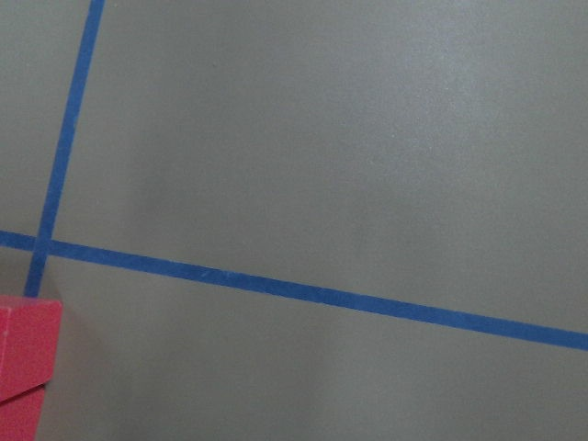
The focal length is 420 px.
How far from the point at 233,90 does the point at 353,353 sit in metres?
0.187

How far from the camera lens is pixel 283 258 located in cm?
27.0

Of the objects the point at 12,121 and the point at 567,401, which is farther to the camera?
the point at 12,121

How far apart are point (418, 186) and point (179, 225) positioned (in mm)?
156

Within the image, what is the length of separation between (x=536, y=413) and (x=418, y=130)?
187mm

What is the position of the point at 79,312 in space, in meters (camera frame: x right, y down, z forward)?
(-0.138, 0.060, 0.272)

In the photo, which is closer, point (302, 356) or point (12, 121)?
point (302, 356)

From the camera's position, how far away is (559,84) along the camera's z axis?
0.275 metres

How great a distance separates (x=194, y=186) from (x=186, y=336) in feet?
0.315

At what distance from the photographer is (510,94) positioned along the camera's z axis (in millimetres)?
276

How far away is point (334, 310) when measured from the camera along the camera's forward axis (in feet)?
0.870

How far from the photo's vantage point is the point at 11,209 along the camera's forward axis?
283mm

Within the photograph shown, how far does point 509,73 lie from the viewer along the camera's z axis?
277 millimetres

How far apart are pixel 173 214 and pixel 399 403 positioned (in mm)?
184

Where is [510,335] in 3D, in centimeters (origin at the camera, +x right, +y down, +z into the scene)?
(13.2, 7.1, 25.8)

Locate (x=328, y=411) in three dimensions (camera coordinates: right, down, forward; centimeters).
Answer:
(2.1, 11.7, 25.8)

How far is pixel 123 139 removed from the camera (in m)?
0.285

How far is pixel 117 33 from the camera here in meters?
0.294

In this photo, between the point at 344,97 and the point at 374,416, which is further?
the point at 344,97

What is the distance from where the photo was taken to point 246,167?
0.278m

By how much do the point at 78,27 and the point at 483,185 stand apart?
0.968 feet
